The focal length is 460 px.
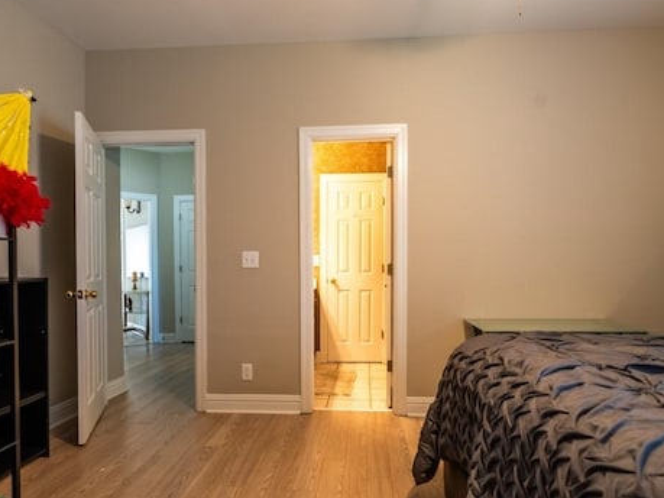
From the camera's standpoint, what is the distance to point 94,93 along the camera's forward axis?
10.7ft

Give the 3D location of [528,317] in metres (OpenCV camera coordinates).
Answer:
(1.34, 0.47, 3.30)

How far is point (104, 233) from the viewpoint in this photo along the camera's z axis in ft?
10.7

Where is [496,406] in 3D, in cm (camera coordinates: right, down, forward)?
(51, 49, 152)

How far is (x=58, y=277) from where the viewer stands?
3.01 m

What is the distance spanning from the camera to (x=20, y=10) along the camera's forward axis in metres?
2.54

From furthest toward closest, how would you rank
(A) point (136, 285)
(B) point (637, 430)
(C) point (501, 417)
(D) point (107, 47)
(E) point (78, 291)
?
(A) point (136, 285) > (D) point (107, 47) > (E) point (78, 291) > (C) point (501, 417) > (B) point (637, 430)

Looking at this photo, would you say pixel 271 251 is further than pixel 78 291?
Yes

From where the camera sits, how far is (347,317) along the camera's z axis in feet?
16.1

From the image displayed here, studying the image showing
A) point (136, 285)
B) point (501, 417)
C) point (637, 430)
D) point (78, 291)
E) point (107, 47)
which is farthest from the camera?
point (136, 285)

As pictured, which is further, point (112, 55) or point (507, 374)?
point (112, 55)

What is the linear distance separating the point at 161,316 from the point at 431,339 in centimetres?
391

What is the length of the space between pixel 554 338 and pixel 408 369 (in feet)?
4.47

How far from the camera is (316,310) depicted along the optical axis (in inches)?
192

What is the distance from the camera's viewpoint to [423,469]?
2.12 meters

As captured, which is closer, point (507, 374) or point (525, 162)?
point (507, 374)

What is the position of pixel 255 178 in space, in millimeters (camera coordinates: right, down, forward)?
(-571, -517, 3291)

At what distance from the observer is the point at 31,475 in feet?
7.76

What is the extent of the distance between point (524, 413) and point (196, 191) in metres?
2.63

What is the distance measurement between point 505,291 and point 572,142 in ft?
3.67

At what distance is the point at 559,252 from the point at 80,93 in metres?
3.63

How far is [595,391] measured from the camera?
1.30 m

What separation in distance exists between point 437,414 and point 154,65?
2.98 meters
